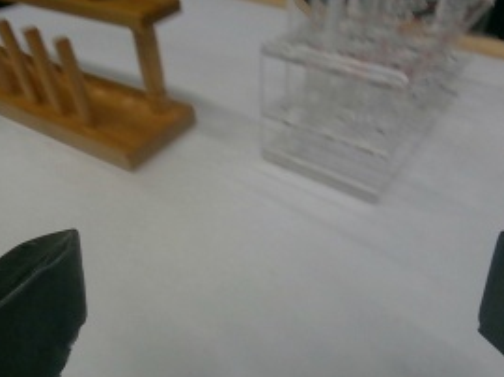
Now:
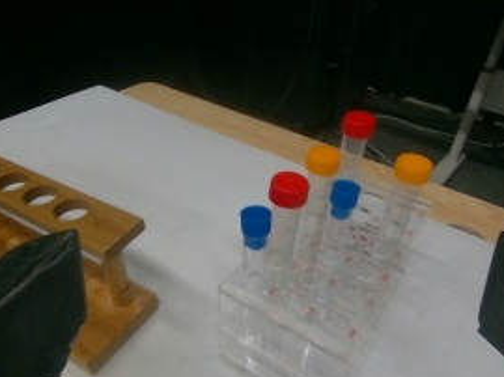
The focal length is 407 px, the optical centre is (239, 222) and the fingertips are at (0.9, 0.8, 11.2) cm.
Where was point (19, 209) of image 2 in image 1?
out of view
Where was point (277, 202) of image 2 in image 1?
out of view
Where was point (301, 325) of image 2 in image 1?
[359, 64]
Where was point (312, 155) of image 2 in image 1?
out of view
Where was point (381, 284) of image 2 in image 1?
[441, 53]
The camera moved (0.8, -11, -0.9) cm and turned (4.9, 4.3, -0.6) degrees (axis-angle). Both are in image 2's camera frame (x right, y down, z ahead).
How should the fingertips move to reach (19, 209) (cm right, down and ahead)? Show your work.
In image 1: out of view, so can't triangulate
Depth by eye ≈ 25.7 cm
Right of the camera = (x - centre x) × depth / focal length = (19 - 239) × 25.7 / 407 = -13.9 cm
Down from the camera = (y - centre y) × depth / focal length = (209 - 222) × 25.7 / 407 = -0.8 cm
From the fingertips = (right, down, depth) - fingertips = (-13.9, -0.8, 25.7) - (0.9, 0.8, 11.2) = (-14.8, -1.6, 14.5) cm
Between the fingers? no
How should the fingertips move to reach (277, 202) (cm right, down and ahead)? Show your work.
In image 1: out of view, so can't triangulate
Depth by eye ≈ 21.3 cm
Right of the camera = (x - centre x) × depth / focal length = (277 - 239) × 21.3 / 407 = 2.0 cm
Down from the camera = (y - centre y) × depth / focal length = (202 - 222) × 21.3 / 407 = -1.0 cm
From the fingertips = (right, down, depth) - fingertips = (2.0, -1.0, 21.3) - (0.9, 0.8, 11.2) = (1.1, -1.8, 10.1) cm
Between the fingers? no
